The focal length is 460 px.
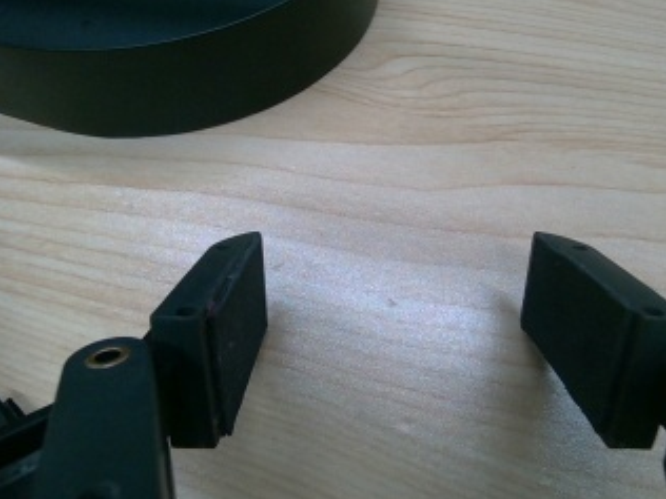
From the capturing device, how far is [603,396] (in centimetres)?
6.7

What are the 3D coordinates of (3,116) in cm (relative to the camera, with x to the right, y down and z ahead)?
(-10.0, -4.1, 14.5)

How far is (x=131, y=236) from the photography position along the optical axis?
121 mm

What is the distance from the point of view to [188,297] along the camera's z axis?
2.72 inches

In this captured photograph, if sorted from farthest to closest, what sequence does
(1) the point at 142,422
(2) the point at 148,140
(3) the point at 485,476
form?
1. (2) the point at 148,140
2. (3) the point at 485,476
3. (1) the point at 142,422

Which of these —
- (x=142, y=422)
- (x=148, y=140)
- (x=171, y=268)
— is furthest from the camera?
(x=148, y=140)

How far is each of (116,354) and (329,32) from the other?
0.110 meters

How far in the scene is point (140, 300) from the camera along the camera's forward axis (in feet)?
0.368

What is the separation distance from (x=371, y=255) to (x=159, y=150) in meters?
0.070

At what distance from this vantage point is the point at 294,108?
14.1cm

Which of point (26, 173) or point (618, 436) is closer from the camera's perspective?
point (618, 436)

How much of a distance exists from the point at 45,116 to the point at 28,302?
5.6 cm

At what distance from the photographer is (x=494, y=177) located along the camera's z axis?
125mm

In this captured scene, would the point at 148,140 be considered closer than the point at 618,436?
No

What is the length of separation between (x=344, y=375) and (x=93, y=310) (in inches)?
2.43

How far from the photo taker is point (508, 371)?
0.327 feet

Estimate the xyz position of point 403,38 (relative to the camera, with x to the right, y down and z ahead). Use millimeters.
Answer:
(24, -72, 155)

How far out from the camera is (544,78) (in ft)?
0.470

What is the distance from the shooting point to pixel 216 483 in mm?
92

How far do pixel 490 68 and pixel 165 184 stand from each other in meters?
0.107

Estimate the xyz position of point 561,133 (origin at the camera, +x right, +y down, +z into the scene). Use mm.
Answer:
(68, -34, 132)

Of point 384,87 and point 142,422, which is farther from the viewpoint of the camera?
point 384,87
